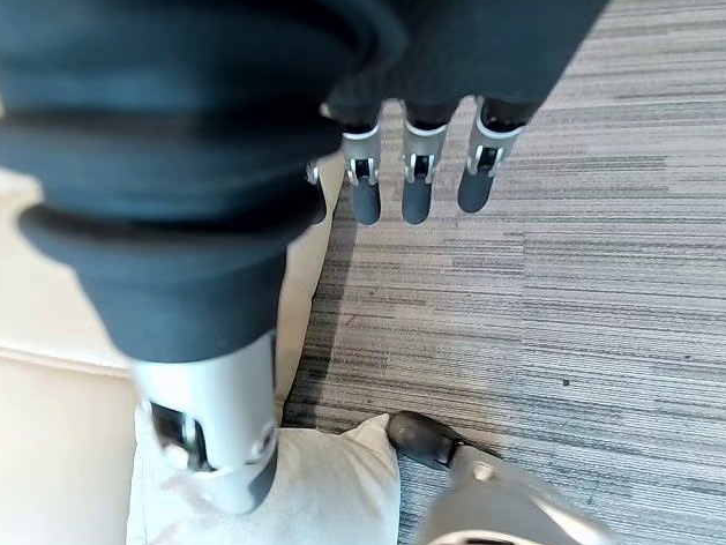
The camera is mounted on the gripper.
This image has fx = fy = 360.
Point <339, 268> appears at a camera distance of 29.0 inches.
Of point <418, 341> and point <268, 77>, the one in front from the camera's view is point <268, 77>.
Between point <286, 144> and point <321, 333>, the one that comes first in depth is point <286, 144>.
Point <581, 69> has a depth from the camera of 31.6 inches.
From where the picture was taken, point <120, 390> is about 12.1 inches away.
